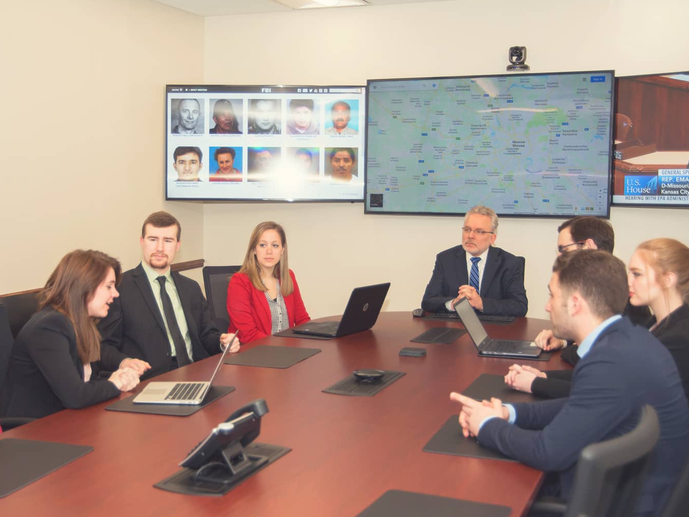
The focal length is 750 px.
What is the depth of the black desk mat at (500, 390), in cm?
258.2
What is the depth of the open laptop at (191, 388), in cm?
246.7
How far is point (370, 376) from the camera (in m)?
2.693
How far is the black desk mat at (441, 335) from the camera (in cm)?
364.8
